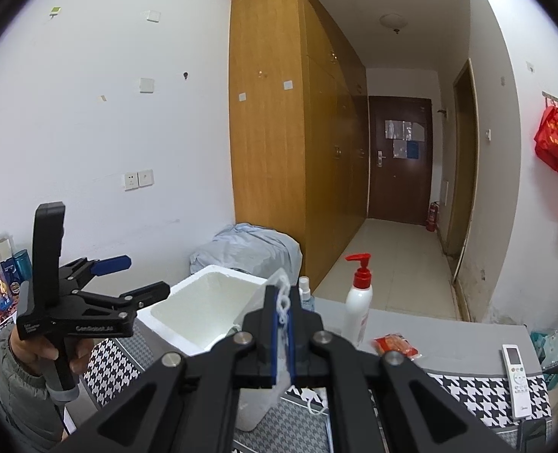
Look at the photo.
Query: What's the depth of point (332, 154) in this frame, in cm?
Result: 180.6
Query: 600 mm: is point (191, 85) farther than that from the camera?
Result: Yep.
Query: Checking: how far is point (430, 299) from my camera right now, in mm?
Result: 1545
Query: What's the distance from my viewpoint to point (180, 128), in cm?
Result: 120.9
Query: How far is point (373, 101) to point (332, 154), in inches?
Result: 85.9
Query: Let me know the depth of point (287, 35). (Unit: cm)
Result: 113.2
